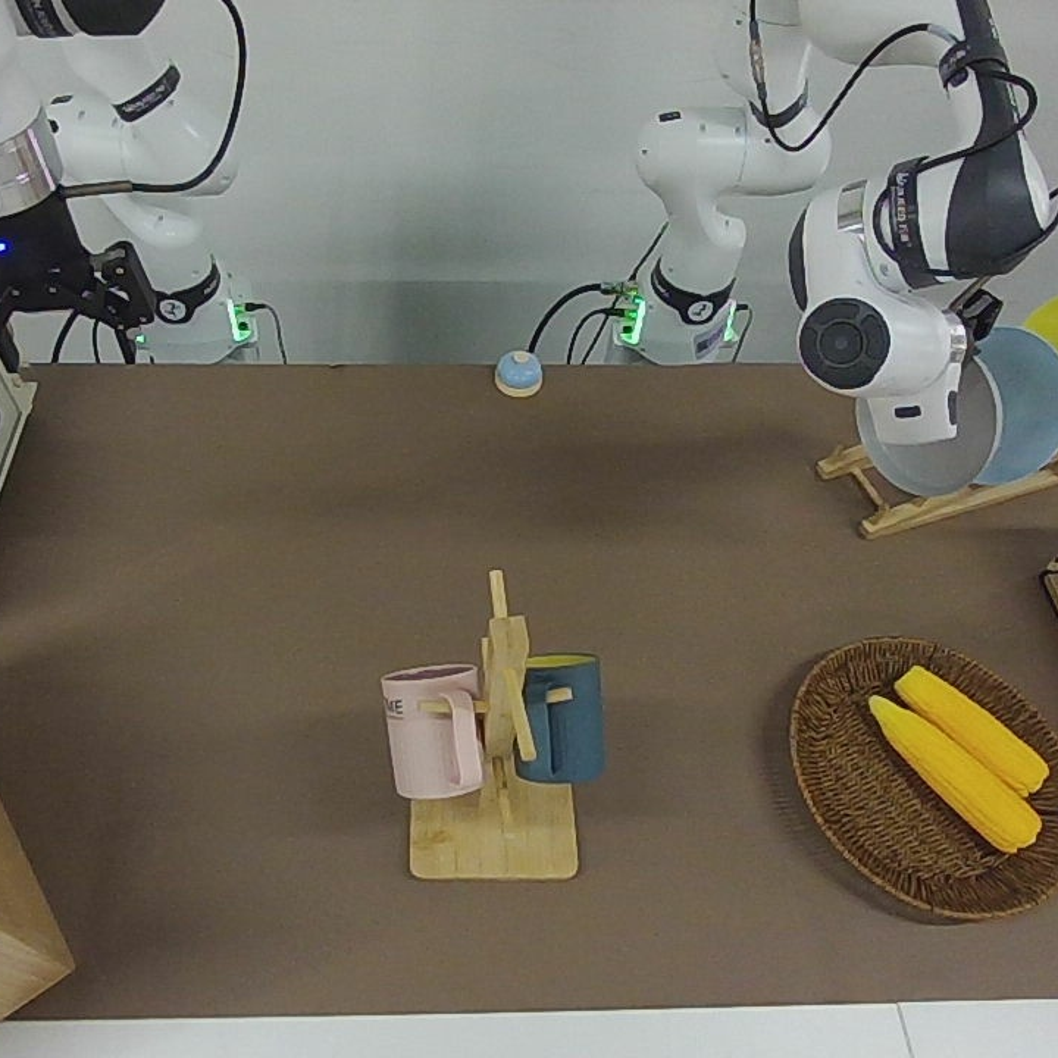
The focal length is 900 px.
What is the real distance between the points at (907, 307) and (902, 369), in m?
0.050
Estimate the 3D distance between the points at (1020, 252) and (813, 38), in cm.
28.0
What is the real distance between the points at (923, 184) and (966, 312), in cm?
23.6
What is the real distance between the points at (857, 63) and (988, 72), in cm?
14.5
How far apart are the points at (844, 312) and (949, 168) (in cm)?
12.5
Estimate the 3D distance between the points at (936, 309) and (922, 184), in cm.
12.6
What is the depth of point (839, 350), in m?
0.707
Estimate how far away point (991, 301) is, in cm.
86.3
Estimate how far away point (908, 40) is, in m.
0.731
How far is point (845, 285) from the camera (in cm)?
70.3
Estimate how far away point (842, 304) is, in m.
0.696
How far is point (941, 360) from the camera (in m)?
0.764
